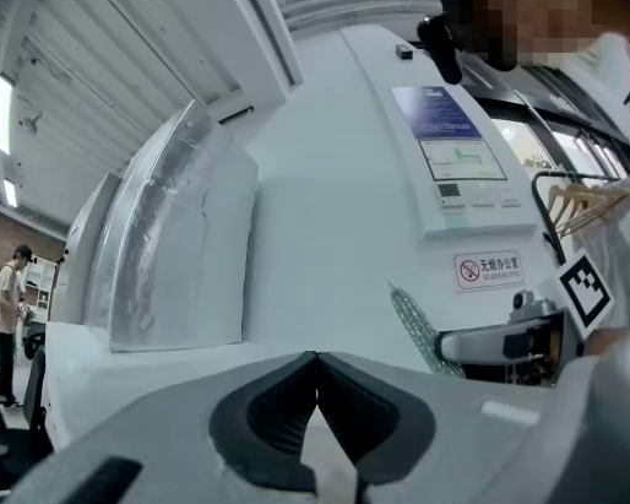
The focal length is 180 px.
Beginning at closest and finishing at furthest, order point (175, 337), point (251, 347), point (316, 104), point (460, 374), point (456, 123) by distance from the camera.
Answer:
point (460, 374) → point (175, 337) → point (251, 347) → point (456, 123) → point (316, 104)

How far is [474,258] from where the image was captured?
457mm

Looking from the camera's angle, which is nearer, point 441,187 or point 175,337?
point 175,337

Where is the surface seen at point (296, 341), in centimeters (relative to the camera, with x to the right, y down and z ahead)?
(-5.7, 26.7, 51.4)

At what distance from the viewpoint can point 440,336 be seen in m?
0.13

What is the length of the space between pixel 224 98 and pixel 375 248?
1.51m

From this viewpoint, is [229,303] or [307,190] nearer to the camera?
[229,303]

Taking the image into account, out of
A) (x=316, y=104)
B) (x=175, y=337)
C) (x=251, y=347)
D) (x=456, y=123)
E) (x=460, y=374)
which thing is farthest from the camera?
(x=316, y=104)

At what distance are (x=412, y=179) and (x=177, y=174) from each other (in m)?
0.68

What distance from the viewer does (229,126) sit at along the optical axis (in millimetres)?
1115

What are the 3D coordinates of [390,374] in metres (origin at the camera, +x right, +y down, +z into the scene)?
(0.034, 0.054, 0.069)

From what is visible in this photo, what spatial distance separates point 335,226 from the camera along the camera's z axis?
2.008 ft

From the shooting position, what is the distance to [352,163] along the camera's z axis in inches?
26.92

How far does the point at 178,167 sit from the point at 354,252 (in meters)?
0.53

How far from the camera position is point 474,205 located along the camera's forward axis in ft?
1.53

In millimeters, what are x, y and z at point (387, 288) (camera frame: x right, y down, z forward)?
(209, 104, 503)

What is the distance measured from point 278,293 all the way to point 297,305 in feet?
0.25

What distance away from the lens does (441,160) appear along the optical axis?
550mm

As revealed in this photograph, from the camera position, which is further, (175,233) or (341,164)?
(341,164)

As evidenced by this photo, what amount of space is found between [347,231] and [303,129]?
0.63 meters

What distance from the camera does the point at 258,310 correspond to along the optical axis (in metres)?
0.58

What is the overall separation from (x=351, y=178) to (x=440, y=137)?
1.320 ft

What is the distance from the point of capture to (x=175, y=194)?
35.5 cm
